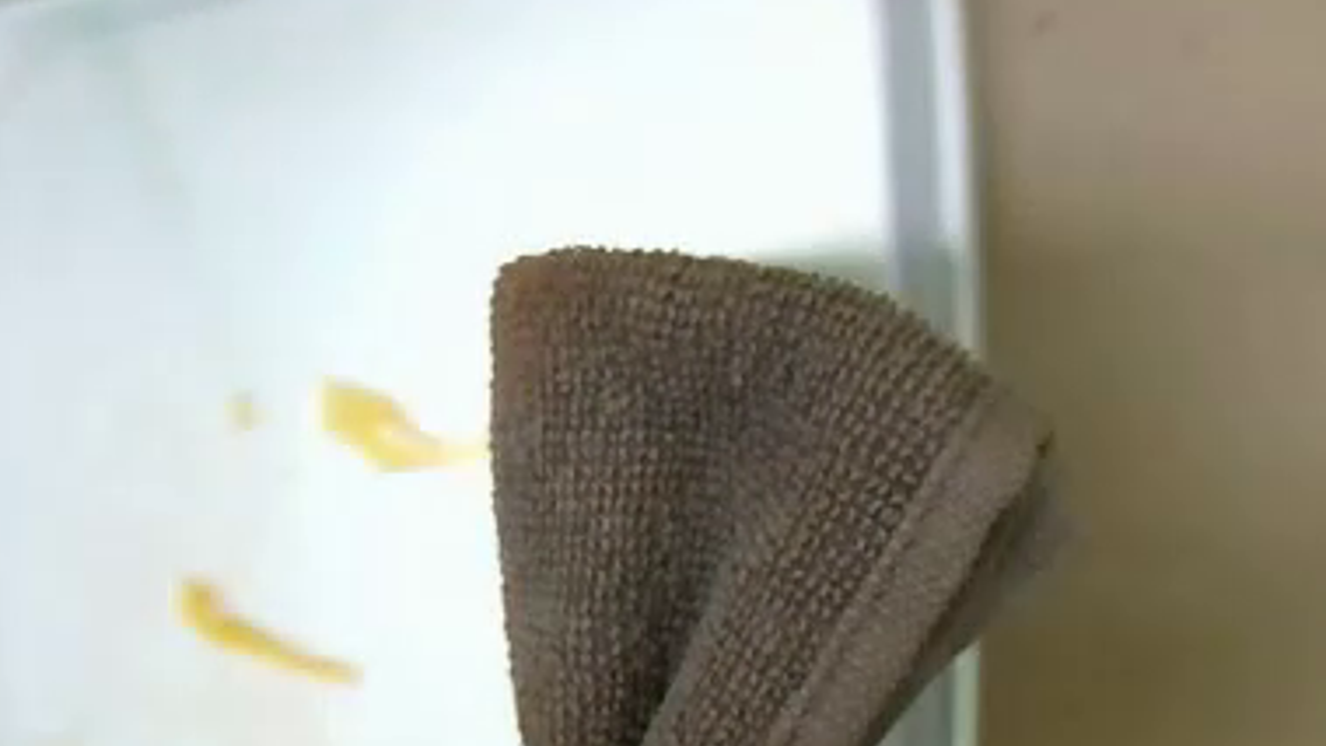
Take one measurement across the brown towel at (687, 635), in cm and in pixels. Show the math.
True size ≈ 5.0 cm
Edge pixels: (513, 649), (988, 612)
Size in pixels = √((988 - 513)² + (649 - 612)²) = 476 px
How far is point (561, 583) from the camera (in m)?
0.132
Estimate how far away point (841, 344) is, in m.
0.120
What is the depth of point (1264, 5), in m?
0.203
